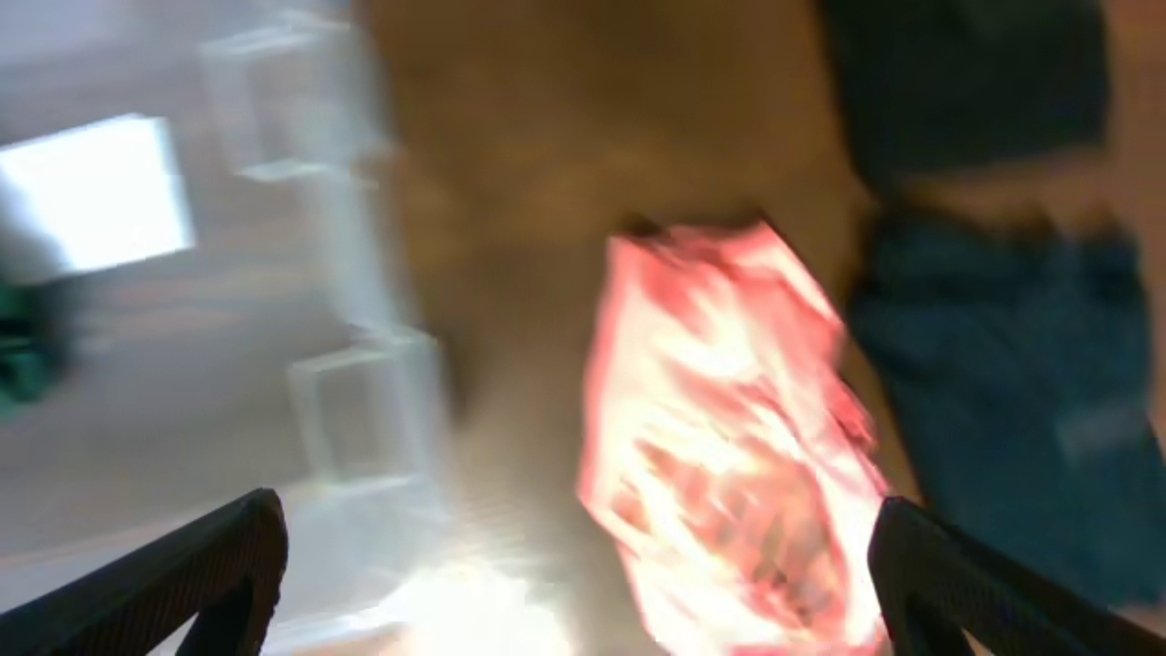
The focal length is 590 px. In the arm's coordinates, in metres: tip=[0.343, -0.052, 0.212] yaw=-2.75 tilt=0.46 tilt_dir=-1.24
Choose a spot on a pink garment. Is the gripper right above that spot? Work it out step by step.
Pink garment: at (731, 481)
Where the gripper would land: (566, 401)
Error right in the picture ≈ 0.080 m
Error up in the picture ≈ -0.035 m
Picture right, in the arm's axes = (cos(yaw), sin(yaw)) = (cos(-2.75), sin(-2.75)) = (-0.924, -0.382)
Picture up, in the arm's axes = (-sin(yaw), cos(yaw)) = (0.382, -0.924)
Move = error right × picture right + error up × picture up = 0.080 × (-0.924, -0.382) + (-0.035) × (0.382, -0.924) = (-0.087, 0.002) m
Goal = tip + move = (0.343, -0.052) + (-0.087, 0.002) = (0.256, -0.050) m
Length of the move = √((-0.087)² + 0.002²) = 0.087 m
Lined up (within 0.02 m)? 0.087 ≥ 0.02, so no
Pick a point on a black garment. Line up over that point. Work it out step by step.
Black garment: at (1002, 325)
Where the gripper would land: (566, 401)
Error right in the picture ≈ 0.226 m
Error up in the picture ≈ 0.042 m
Picture right, in the arm's axes = (cos(yaw), sin(yaw)) = (cos(-2.75), sin(-2.75)) = (-0.924, -0.382)
Picture up, in the arm's axes = (-sin(yaw), cos(yaw)) = (0.382, -0.924)
Move = error right × picture right + error up × picture up = 0.226 × (-0.924, -0.382) + 0.042 × (0.382, -0.924) = (-0.193, -0.125) m
Goal = tip + move = (0.343, -0.052) + (-0.193, -0.125) = (0.150, -0.177) m
Length of the move = √((-0.193)² + (-0.125)²) = 0.230 m
Lined up to begin with (within 0.02 m)? 0.230 ≥ 0.02, so no
